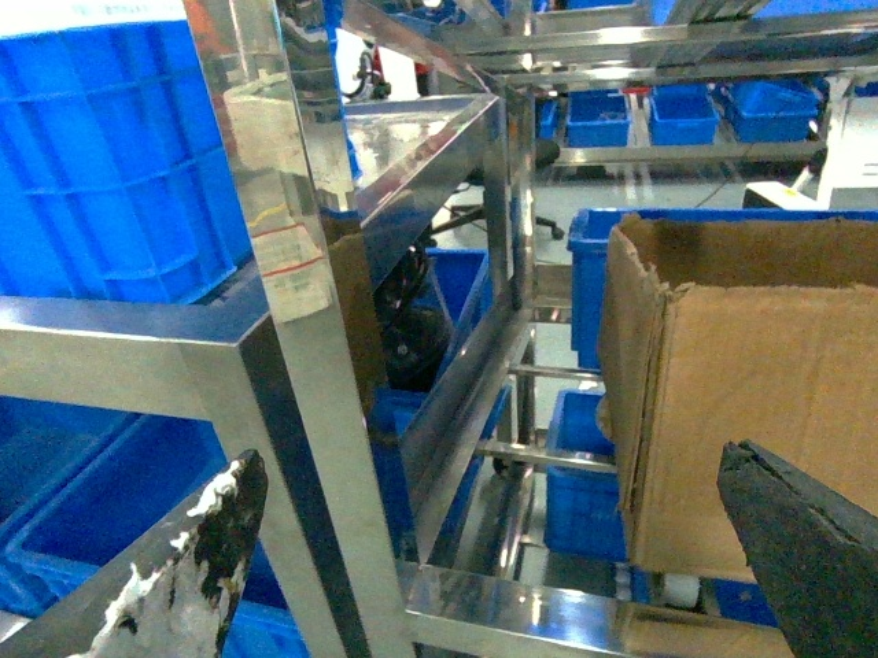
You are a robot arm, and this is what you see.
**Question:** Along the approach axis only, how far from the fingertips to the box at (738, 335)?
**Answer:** Looks like 7.2 in.

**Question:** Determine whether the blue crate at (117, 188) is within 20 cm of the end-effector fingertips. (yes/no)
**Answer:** no

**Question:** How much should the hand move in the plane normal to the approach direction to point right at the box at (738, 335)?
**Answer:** The gripper should go 5.7 in right and 3.1 in down.

